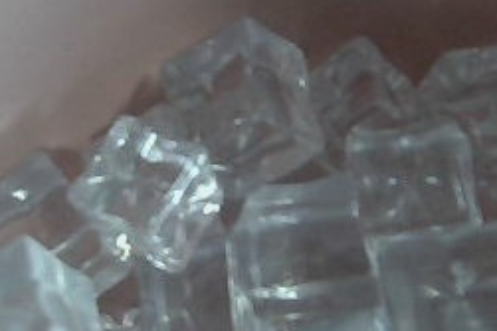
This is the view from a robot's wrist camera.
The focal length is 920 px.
**check: width of the ice located at (147, 191) < 0.04 meters? (Y/N)**
Y

**Work out how far the ice located at (147, 191) is from the camera's viewpoint. Answer in a sentence.**
In camera coordinates, the ice located at (147, 191) has a depth of 0.156 meters.

